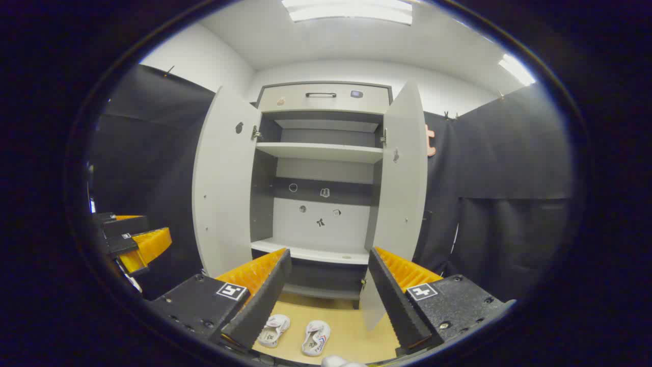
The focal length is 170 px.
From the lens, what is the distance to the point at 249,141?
499 millimetres

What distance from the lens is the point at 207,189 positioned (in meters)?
0.324

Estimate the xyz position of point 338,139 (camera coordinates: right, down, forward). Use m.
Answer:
(0.057, -0.269, 0.781)

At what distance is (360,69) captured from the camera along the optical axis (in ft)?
4.289

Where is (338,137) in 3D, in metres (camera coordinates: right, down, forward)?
(0.054, -0.285, 0.781)

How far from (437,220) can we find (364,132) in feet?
2.785

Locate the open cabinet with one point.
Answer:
(321,152)

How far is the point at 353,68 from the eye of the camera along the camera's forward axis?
131.9 centimetres

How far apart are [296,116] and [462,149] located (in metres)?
1.154

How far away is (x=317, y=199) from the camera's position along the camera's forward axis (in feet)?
2.599

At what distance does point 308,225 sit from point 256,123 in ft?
1.914

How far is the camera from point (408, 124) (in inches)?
11.78

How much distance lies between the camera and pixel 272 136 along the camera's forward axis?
68.8 centimetres

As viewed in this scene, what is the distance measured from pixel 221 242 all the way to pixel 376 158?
2.090 feet

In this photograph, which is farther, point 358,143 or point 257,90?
point 257,90

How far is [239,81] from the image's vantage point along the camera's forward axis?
1.214 meters

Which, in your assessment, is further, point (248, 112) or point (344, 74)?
point (344, 74)

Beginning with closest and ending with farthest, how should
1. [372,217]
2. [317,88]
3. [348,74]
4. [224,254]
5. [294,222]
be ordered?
1. [224,254]
2. [317,88]
3. [372,217]
4. [294,222]
5. [348,74]
